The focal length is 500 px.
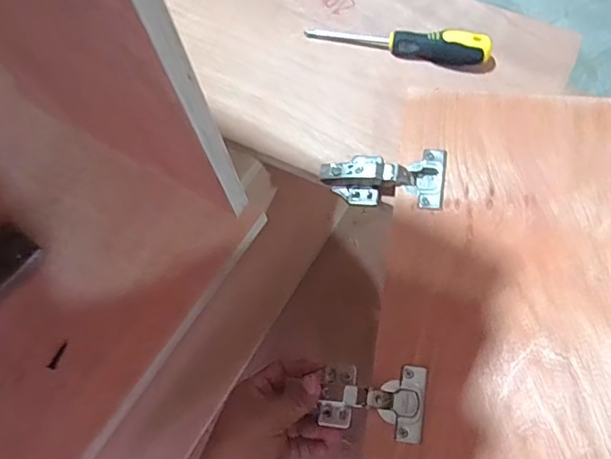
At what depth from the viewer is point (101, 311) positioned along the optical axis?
0.471 metres

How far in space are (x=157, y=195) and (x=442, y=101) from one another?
298 mm

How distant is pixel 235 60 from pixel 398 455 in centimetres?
44.3

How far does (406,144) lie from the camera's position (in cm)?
49.4

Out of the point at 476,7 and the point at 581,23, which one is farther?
the point at 581,23

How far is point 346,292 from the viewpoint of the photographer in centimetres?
95.3

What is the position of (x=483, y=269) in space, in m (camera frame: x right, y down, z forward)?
(0.159, 0.036, 0.429)

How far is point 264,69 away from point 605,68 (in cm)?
103.8

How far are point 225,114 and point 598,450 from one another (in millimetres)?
464

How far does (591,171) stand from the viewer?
1.453 ft

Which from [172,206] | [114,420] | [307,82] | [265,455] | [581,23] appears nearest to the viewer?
[265,455]

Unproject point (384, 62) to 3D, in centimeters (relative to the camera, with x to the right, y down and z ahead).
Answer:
(9.0, -18.6, 56.5)

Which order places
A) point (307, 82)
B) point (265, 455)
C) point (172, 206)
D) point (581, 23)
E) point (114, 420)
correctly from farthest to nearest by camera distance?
point (581, 23), point (307, 82), point (172, 206), point (114, 420), point (265, 455)

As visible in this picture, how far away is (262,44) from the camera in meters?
0.590

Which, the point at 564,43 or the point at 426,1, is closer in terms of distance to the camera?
the point at 564,43

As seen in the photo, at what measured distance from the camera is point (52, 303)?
0.473m

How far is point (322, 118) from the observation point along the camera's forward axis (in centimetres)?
54.4

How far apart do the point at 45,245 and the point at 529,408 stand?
1.519ft

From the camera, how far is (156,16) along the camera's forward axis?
0.297 metres

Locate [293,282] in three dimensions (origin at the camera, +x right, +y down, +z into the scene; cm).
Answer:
(-1.9, 9.0, 83.9)

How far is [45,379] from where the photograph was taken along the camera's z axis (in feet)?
1.459

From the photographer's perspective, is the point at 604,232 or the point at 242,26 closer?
the point at 604,232

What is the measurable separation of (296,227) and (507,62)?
37.8 cm
